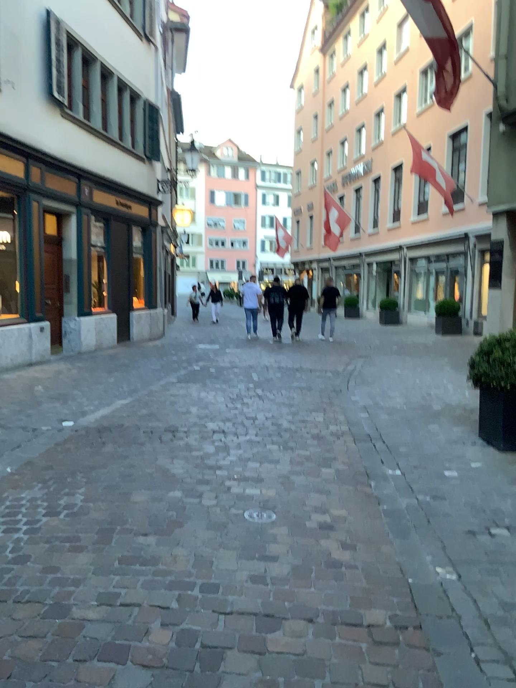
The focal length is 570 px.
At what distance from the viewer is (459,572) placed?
2.76 metres

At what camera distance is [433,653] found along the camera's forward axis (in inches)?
82.9

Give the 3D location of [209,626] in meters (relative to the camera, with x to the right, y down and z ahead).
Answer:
(-0.18, 1.10, 2.18)

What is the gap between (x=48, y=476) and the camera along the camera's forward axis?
402 centimetres

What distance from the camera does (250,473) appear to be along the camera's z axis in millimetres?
4066

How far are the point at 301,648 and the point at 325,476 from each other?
6.76 feet

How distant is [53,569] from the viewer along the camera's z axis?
261 centimetres

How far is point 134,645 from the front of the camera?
6.70ft

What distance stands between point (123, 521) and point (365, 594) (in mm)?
1384

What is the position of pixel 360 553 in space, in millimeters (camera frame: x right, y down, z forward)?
(517, 1087, 2867)

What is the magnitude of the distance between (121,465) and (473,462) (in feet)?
8.87

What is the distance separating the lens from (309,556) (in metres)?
2.81

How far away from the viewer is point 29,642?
2.07 m

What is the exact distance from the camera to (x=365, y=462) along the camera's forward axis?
445 centimetres

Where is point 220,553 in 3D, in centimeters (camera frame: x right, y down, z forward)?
(-18, 106, 280)
